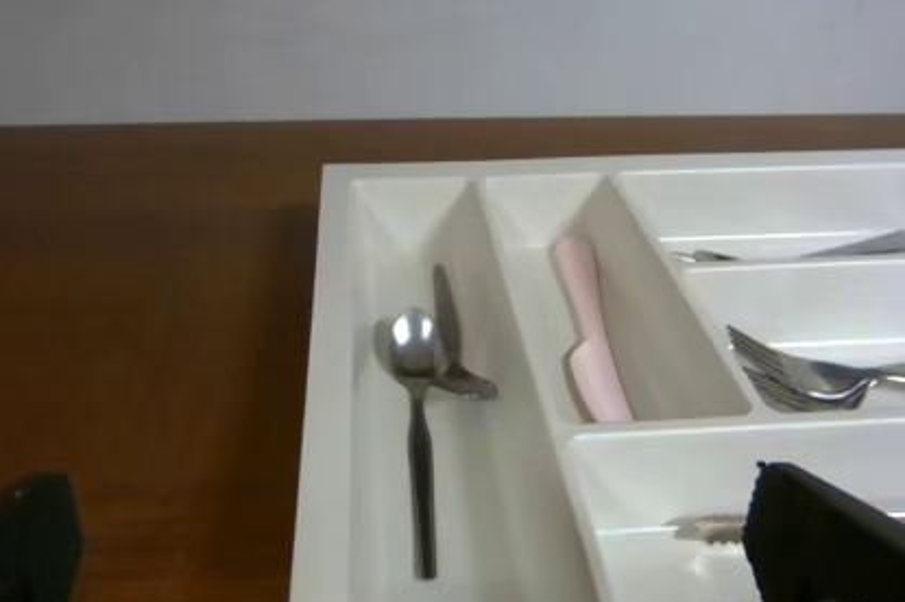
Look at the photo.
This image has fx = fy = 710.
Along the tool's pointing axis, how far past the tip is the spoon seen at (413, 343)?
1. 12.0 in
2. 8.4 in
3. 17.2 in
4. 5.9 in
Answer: 2
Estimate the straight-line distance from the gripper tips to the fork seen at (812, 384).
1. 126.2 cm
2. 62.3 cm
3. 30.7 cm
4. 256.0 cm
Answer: 3
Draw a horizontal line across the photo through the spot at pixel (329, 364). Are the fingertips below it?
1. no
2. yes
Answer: 2
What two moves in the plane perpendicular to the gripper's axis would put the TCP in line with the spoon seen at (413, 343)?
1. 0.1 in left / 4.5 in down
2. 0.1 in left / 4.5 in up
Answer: 1
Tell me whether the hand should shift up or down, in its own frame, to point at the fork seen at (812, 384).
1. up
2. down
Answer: 2
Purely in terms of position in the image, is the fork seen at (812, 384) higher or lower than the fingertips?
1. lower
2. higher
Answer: 2
